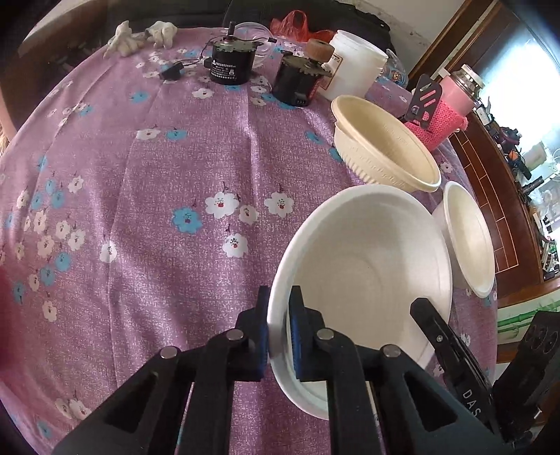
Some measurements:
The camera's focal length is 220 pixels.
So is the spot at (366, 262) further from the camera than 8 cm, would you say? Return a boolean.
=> true
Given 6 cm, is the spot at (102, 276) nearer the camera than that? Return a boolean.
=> false
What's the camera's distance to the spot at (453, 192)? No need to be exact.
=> 21 cm
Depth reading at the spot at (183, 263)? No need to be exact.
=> 14 cm
